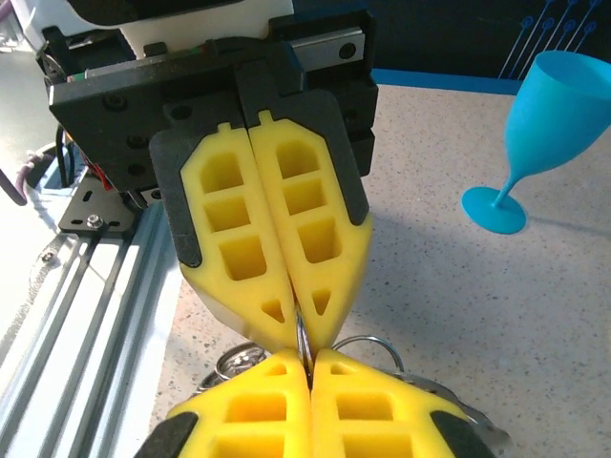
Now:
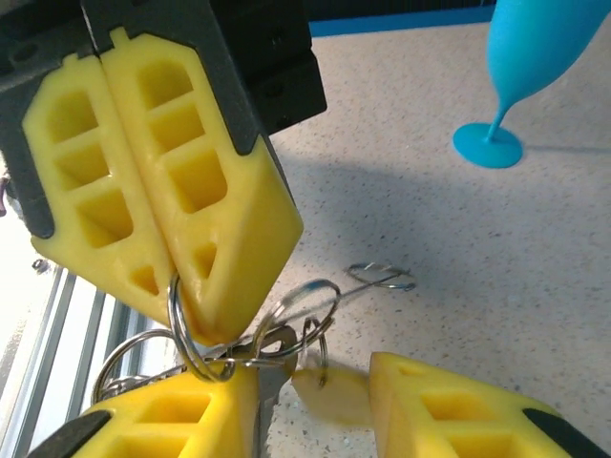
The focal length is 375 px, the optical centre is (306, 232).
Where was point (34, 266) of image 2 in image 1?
[44, 259]
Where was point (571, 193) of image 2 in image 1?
[566, 268]
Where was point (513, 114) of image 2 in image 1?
[520, 184]
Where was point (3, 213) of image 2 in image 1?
[23, 202]
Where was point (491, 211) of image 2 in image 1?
[491, 273]
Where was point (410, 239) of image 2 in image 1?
[412, 289]
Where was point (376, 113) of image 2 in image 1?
[393, 162]
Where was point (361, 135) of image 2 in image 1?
[376, 182]
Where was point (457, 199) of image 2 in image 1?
[461, 258]
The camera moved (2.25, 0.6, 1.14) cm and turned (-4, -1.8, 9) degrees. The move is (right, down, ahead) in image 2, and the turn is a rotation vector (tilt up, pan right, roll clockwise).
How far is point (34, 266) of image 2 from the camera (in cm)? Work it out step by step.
In image 1: (44, 259)
Lens distortion: small
With the camera's turn undone = (44, 259) rotated by (4, 1.8, -9) degrees = (68, 271)
Disparity in x = 68 - 34 = 34 px
Pixels from centre = 68 - 306 = -238 px
Depth = (focal length × move right - pixels from centre × move ahead) / disparity = (375 × 2.25 - (-238) × 1.14) / 34 = (843.75 - (-271.32)) / 34 = 1115.07 / 34 = 32.8 cm
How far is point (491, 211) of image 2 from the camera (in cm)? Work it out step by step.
In image 1: (491, 273)
Lens distortion: small
With the camera's turn undone = (491, 273) rotated by (4, 1.8, -9) degrees = (508, 217)
Disparity in x = 508 - 491 = 17 px
Pixels from centre = 508 - 306 = 202 px
Depth = (focal length × move right - pixels from centre × move ahead) / disparity = (375 × 2.25 - 202 × 1.14) / 17 = (843.75 - 230.28) / 17 = 613.47 / 17 = 36.1 cm
